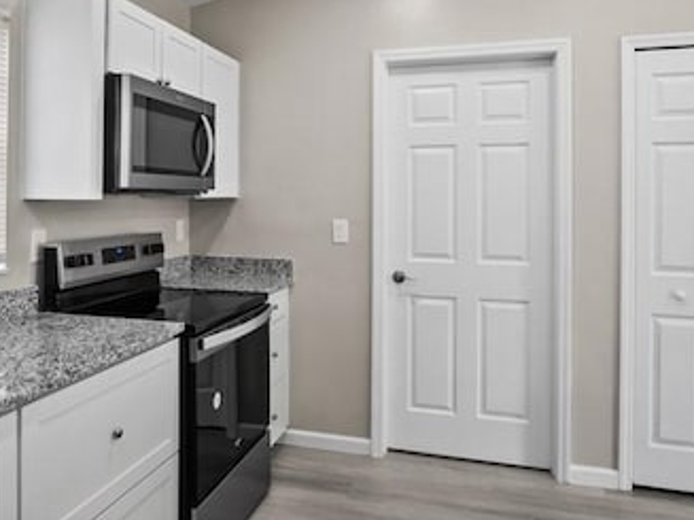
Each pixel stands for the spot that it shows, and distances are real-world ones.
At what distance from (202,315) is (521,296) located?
5.60 feet

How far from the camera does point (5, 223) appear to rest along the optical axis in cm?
221

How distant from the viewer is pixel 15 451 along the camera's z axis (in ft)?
4.71

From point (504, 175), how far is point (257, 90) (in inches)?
55.0

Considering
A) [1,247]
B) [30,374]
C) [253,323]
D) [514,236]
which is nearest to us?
[30,374]

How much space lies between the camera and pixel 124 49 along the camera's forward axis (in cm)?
238

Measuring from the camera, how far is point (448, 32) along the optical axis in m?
3.30

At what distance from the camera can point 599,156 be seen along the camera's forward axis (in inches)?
126

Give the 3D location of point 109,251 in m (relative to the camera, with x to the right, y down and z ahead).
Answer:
(-1.04, -0.04, 2.75)

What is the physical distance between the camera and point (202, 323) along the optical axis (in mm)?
2311

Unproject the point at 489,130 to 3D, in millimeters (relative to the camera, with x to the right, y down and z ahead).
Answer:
(713, -669, 3376)

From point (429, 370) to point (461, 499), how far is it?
673 millimetres

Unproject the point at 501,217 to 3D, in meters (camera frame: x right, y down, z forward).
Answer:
(0.77, -0.23, 3.40)

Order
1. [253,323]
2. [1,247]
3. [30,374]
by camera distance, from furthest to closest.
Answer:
[253,323] > [1,247] > [30,374]

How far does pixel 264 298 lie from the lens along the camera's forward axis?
295 centimetres

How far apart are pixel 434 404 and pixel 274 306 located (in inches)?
39.3

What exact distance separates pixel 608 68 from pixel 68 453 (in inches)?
111

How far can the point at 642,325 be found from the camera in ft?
10.7

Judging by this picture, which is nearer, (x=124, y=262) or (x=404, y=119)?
(x=124, y=262)

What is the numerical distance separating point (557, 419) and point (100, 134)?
252 centimetres

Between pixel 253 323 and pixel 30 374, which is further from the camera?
pixel 253 323

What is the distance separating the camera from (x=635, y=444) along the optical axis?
3.31m

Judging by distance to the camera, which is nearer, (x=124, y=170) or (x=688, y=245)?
(x=124, y=170)
